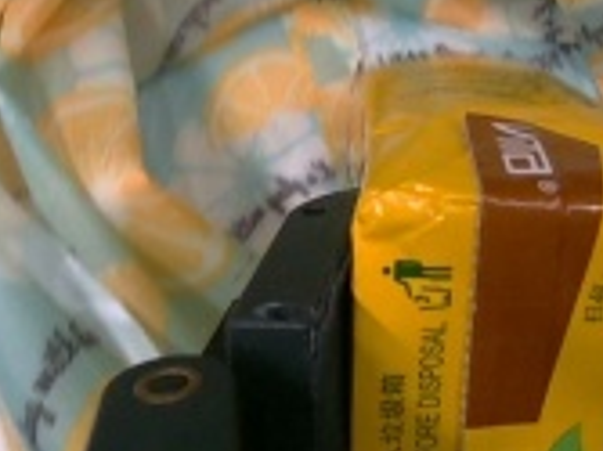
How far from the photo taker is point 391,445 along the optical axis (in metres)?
0.08

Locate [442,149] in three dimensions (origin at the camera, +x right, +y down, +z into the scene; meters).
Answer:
(0.017, -0.009, 0.090)

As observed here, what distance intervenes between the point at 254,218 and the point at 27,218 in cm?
5.6

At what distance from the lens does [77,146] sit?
0.16 metres

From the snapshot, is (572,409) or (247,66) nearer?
(572,409)

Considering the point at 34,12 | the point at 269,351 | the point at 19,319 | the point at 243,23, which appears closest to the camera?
the point at 269,351

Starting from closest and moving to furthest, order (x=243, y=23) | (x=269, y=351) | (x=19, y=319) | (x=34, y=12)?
(x=269, y=351)
(x=19, y=319)
(x=34, y=12)
(x=243, y=23)

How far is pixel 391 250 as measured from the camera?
77mm

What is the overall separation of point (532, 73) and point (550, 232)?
4.66 inches

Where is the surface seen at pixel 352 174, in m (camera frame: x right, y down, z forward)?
(0.013, -0.013, 0.194)

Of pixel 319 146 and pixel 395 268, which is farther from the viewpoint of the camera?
pixel 319 146

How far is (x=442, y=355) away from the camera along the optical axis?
0.262ft

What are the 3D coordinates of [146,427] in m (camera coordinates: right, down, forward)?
(-0.012, 0.016, 0.066)

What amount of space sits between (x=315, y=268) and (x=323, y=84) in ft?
0.40

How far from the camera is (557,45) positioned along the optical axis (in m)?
0.20

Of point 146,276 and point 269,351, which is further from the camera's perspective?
point 146,276

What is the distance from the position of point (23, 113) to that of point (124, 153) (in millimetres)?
19

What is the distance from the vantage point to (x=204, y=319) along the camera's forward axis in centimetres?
16.5

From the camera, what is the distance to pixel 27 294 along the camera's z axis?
0.460 feet

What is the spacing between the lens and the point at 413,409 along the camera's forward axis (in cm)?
8.2

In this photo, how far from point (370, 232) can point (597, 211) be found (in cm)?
2.3

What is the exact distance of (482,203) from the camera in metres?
0.07
